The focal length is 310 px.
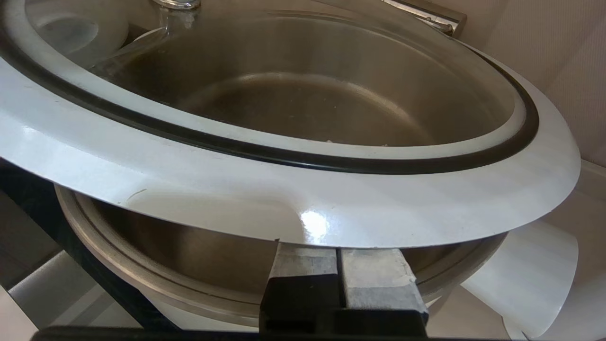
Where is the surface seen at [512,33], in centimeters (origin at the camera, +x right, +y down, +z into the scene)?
(21.1, -13.9, 30.5)

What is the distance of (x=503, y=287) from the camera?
0.563ft

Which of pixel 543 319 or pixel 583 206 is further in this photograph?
pixel 583 206

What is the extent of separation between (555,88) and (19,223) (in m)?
0.530

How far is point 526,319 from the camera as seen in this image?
0.557 ft

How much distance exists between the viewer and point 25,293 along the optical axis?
0.752 feet

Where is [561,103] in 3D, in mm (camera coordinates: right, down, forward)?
(266, -71, 311)

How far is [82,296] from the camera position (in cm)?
22.9

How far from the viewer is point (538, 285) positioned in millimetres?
168

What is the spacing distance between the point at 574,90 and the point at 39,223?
1.715 feet

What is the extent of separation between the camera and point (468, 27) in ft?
1.062

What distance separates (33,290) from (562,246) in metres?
0.364

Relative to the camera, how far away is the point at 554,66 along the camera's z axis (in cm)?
29.9

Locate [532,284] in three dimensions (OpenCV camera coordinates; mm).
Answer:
(128, 63, 168)

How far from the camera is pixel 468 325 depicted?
248 millimetres

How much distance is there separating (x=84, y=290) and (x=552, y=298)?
12.36 inches

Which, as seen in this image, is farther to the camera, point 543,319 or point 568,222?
point 568,222

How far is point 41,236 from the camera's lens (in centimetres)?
26.2

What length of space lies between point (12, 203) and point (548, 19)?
0.535 meters

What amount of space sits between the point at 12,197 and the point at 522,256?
41.8cm
